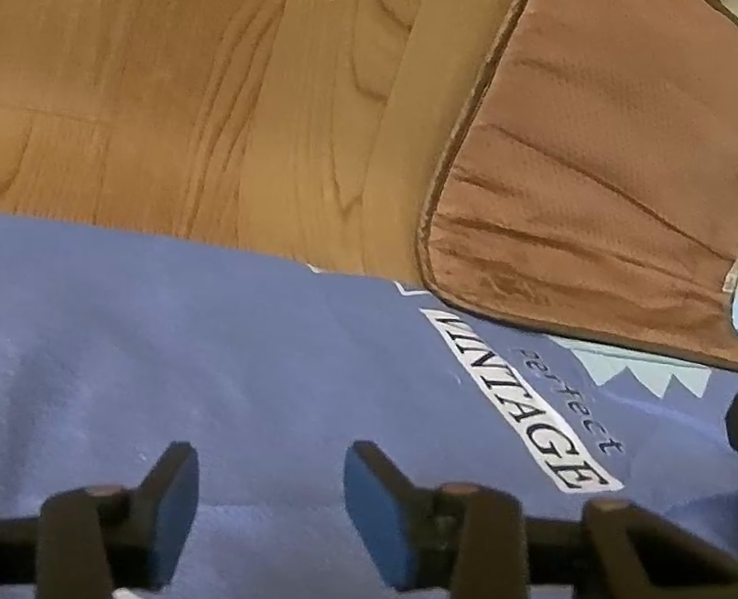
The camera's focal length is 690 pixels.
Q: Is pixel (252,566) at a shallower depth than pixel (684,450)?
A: Yes
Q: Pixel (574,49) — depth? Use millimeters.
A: 461 millimetres
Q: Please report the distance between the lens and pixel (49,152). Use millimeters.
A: 381 millimetres
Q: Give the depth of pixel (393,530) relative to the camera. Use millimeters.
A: 110 millimetres
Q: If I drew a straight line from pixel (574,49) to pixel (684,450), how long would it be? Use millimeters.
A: 291 millimetres
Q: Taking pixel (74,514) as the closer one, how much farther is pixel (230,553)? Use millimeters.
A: 91 millimetres
